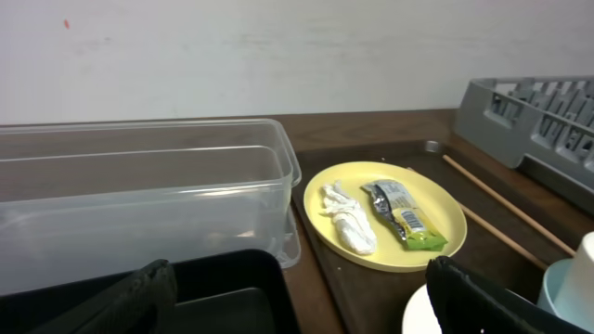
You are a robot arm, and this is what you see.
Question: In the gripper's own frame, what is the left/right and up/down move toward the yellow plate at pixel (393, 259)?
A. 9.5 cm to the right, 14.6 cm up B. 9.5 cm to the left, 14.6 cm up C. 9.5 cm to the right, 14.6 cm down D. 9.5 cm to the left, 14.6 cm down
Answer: C

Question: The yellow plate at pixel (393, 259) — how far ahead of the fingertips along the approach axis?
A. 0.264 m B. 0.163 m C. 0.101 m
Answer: B

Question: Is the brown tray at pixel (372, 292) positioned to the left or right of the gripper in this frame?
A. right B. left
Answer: A

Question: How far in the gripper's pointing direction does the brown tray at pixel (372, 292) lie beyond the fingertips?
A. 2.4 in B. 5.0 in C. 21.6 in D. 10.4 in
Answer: B

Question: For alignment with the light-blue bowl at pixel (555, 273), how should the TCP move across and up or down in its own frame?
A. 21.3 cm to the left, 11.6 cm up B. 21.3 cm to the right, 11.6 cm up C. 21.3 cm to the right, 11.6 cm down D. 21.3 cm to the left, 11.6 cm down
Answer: C

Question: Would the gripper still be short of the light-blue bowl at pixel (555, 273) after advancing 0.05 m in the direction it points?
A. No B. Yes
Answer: B

